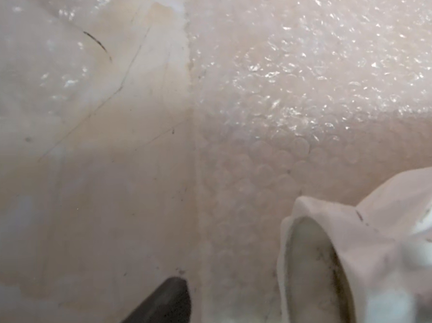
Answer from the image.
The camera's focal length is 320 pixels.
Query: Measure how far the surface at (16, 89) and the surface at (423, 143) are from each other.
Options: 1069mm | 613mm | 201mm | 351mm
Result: 201mm
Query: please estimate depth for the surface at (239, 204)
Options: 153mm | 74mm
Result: 153mm
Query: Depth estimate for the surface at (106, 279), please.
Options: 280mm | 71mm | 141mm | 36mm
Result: 141mm
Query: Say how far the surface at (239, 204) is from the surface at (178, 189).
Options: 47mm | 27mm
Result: 27mm
